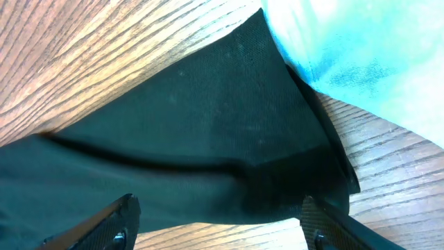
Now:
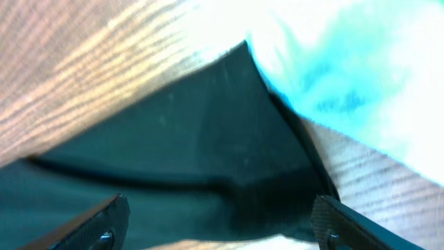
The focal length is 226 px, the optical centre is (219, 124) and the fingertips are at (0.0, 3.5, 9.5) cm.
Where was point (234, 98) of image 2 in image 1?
[247, 73]
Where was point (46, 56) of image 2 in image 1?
[50, 38]
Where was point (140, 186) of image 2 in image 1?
[150, 168]
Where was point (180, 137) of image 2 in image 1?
[189, 116]
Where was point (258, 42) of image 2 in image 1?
[274, 9]
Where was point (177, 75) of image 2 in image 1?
[184, 52]
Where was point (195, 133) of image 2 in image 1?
[205, 112]
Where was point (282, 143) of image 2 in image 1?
[298, 121]
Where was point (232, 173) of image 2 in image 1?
[244, 154]
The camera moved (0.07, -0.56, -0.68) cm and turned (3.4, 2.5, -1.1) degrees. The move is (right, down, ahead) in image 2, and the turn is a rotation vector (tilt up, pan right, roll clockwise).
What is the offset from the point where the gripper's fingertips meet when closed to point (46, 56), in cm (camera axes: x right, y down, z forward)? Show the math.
Match in image 1: (50, 38)
Lens distortion: small
With the camera's turn undone = (50, 38) rotated by (-3.4, -2.5, 1.1) degrees = (40, 47)
Disparity in y = 47 - 56 = -9 px, too small to triangulate
Estimated depth: about 20.1 cm
Right of the camera: about -15.7 cm
Down from the camera: about -6.1 cm
From the fingertips = (right, down, depth) - fingertips = (-15.7, -6.1, 20.1) - (0.0, 3.5, 9.5) = (-15.7, -9.6, 10.6) cm
Between the fingers? no
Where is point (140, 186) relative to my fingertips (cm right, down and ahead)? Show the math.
Match in image 1: (150, 168)
Lens distortion: small
With the camera's turn undone = (150, 168) rotated by (-3.4, -2.5, 1.1) degrees = (137, 181)
Disparity in y = 181 - 186 = -5 px, too small to triangulate
Estimated depth: about 22.0 cm
Right of the camera = (x - centre x) * depth / focal length = (140 - 219) * 22.0 / 226 = -7.7 cm
Down from the camera = (y - centre y) * depth / focal length = (186 - 124) * 22.0 / 226 = 6.0 cm
From the fingertips = (right, down, depth) - fingertips = (-7.7, 6.0, 22.0) - (0.0, 3.5, 9.5) = (-7.7, 2.5, 12.5) cm
Between the fingers? no
